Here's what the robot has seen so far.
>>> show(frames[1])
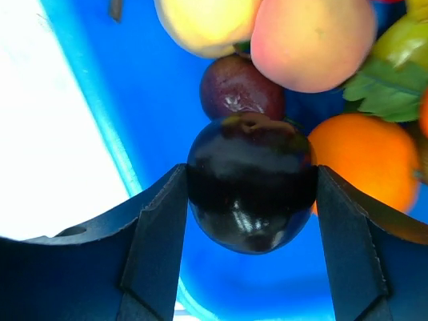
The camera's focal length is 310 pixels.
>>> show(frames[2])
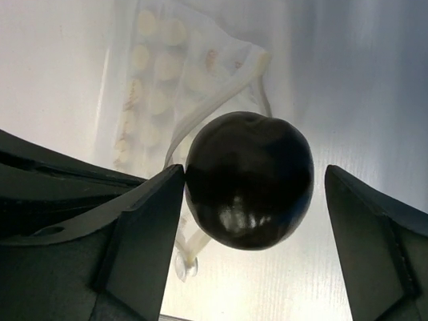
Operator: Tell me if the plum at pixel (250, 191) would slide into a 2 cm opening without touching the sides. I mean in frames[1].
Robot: no
